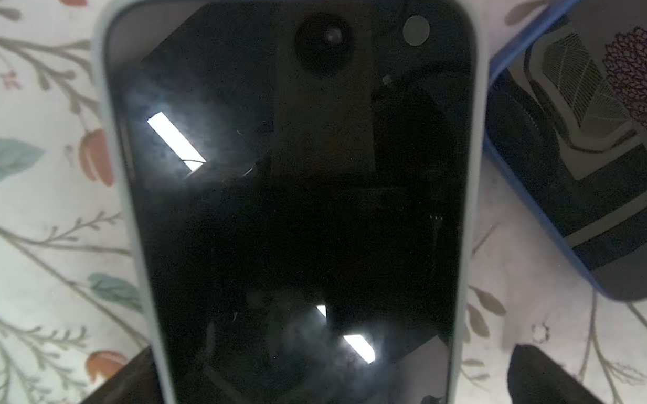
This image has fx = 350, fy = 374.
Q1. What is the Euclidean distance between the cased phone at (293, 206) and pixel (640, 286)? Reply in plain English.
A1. The distance of the cased phone at (293, 206) from pixel (640, 286) is about 0.09 meters.

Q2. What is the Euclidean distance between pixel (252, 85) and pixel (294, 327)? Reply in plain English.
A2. The distance of pixel (252, 85) from pixel (294, 327) is about 0.05 meters.

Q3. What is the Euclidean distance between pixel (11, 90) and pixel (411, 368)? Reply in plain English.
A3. The distance of pixel (11, 90) from pixel (411, 368) is about 0.11 meters.

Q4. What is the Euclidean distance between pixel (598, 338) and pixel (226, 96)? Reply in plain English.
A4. The distance of pixel (598, 338) from pixel (226, 96) is about 0.12 meters.

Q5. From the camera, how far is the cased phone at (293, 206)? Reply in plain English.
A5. Relative to the camera, the cased phone at (293, 206) sits at a depth of 0.08 meters.

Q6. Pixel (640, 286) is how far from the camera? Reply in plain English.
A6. The scene depth at pixel (640, 286) is 0.09 meters.

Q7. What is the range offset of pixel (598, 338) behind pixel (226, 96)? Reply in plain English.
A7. From the camera, pixel (598, 338) is more distant than pixel (226, 96) by 0.03 meters.

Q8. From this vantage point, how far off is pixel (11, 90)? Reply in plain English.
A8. Measured from the camera, pixel (11, 90) is 0.08 meters away.

